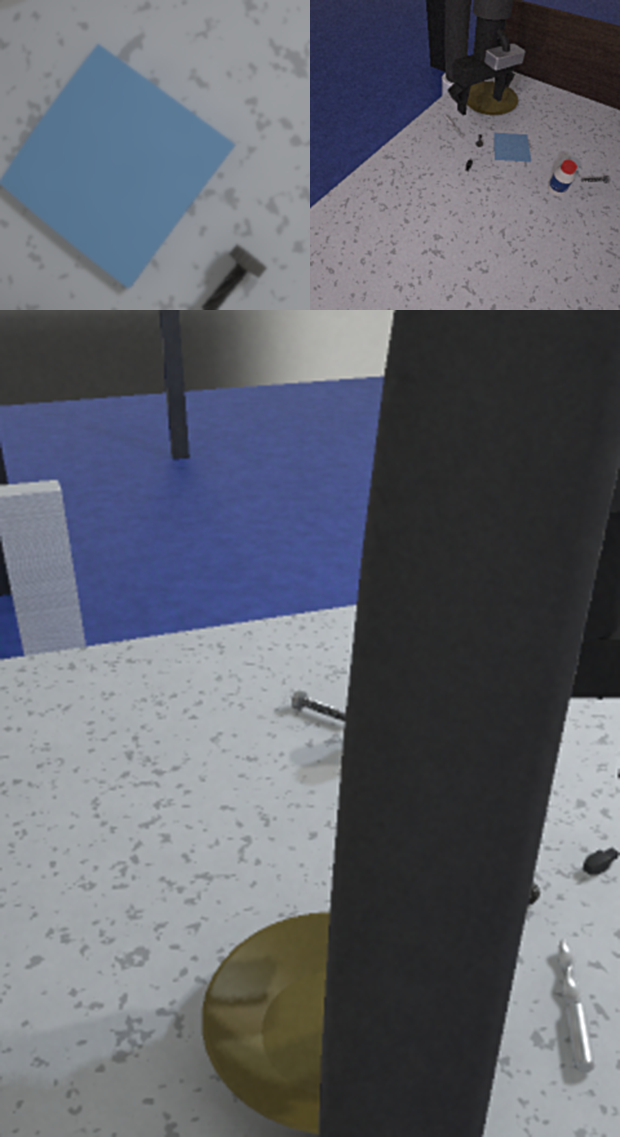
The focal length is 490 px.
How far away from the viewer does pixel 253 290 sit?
0.238m

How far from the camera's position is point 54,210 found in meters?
0.250

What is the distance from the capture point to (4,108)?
0.268 meters

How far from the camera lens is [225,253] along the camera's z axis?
24.2cm

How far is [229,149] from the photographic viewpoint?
0.239 metres

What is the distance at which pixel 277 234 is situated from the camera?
23.8 centimetres

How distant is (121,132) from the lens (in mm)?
249

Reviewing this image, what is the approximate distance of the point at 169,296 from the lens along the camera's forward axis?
24.4cm
